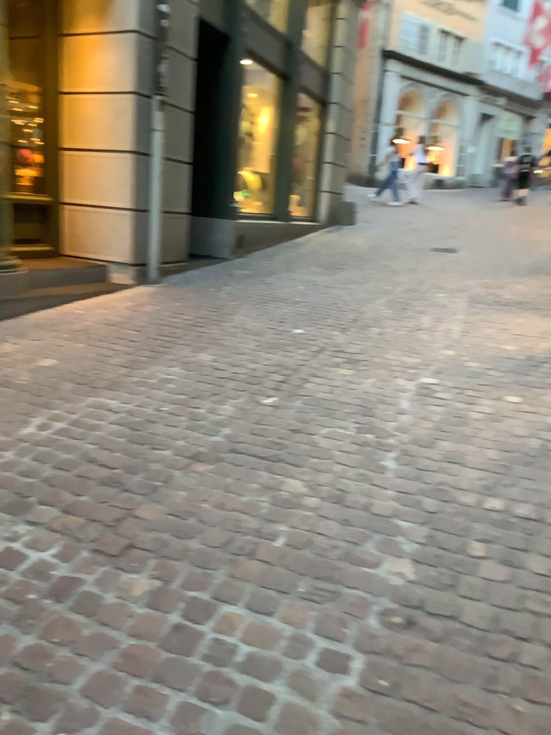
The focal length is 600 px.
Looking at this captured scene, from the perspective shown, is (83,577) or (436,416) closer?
(83,577)

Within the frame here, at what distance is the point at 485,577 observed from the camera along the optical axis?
1825 millimetres

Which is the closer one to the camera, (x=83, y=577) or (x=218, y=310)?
(x=83, y=577)

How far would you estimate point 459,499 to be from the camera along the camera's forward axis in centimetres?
225

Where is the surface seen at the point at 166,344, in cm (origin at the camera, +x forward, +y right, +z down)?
(387, -69, -10)

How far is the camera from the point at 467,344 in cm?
417

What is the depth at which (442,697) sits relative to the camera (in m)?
1.41

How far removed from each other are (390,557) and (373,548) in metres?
0.06

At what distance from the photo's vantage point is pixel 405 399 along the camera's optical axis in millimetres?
3191

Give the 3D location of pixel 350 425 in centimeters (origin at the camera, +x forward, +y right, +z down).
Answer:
(286, 36, 31)

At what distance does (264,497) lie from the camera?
2217 millimetres

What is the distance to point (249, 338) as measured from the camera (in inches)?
161

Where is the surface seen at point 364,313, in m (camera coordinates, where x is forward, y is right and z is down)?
(4.88, 0.73, -0.38)

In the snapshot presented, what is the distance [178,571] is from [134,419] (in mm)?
1118

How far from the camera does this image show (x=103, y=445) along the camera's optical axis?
254cm

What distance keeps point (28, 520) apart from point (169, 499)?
470mm

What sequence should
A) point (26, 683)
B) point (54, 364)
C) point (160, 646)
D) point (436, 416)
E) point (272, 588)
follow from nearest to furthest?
point (26, 683), point (160, 646), point (272, 588), point (436, 416), point (54, 364)

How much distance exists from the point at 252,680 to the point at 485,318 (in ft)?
13.1

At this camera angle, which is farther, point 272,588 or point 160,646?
point 272,588

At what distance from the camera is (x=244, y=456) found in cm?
251

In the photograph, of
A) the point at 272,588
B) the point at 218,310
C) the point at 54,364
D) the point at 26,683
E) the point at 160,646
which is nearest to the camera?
the point at 26,683

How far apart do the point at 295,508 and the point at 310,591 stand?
438 mm

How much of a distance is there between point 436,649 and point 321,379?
78.4 inches
